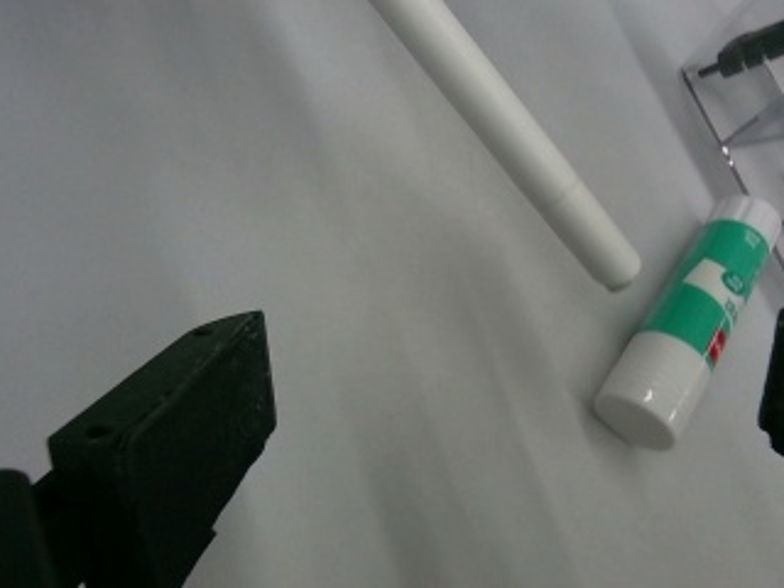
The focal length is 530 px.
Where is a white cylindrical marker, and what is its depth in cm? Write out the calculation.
Pixel: (429, 30)
Edges: (491, 148), (529, 118)
Apparent size = √((529 − 491)² + (148 − 118)²) = 48 px
Actual size ≈ 1.1 cm
Distance = focal length × actual size ÷ apparent size = 530 × 1.1 ÷ 48 = 12.1 cm
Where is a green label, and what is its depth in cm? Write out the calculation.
Pixel: (701, 300)
Edges: (679, 270), (742, 302)
Apparent size = √((742 − 679)² + (302 − 270)²) = 71 px
Actual size ≈ 2.2 cm
Distance = focal length × actual size ÷ apparent size = 530 × 2.2 ÷ 71 = 16.4 cm
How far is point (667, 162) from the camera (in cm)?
21.5
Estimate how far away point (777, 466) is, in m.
0.183
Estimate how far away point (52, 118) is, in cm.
14.4
